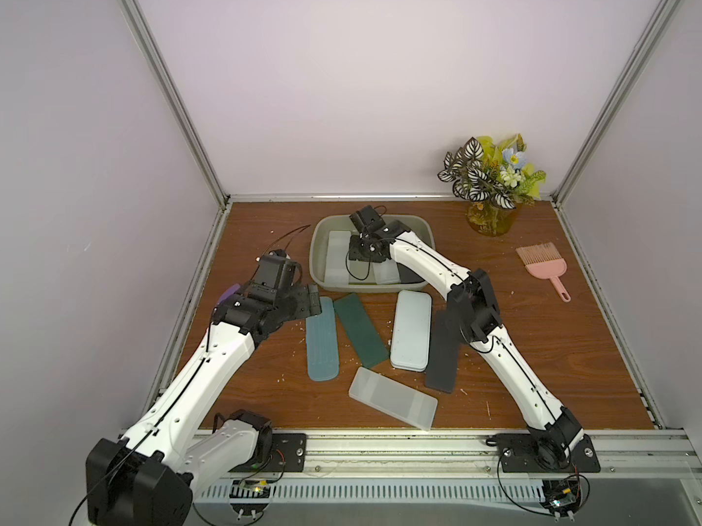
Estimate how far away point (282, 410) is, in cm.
82.4
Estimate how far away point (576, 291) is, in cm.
100.2
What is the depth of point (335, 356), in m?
0.870
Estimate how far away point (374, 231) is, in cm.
82.2
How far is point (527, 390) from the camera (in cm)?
66.5
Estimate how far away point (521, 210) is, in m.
1.074
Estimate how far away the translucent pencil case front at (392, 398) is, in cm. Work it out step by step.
Edges: (351, 380), (434, 416)
Actual span ≈ 20.2 cm
Span in pixels = sqrt((434 - 351)^2 + (416 - 380)^2) = 90 px
Focal length ≈ 350 px
Depth = focal length * actual span / span in pixels = 350 * 20.2 / 90 = 78.6 cm
